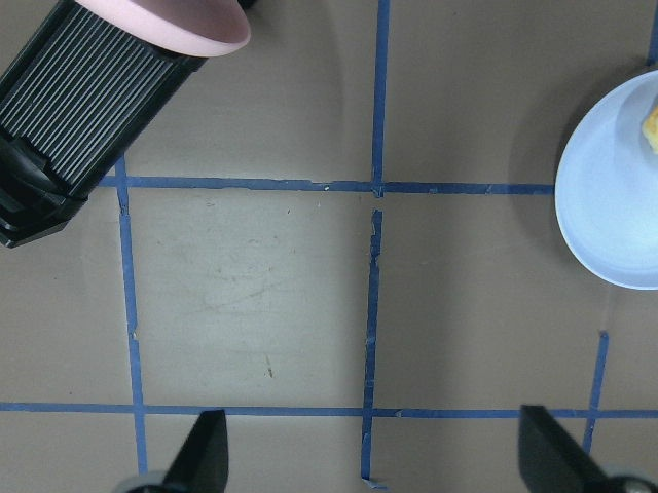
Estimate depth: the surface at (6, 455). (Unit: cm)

51.1 centimetres

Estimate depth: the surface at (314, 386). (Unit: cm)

49.8 centimetres

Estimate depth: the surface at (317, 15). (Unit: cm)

41.5 centimetres

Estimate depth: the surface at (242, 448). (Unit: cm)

51.3 centimetres

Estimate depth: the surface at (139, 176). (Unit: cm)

44.4 centimetres

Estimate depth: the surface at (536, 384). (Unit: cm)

50.0 centimetres

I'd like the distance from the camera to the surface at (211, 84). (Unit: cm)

42.7 centimetres

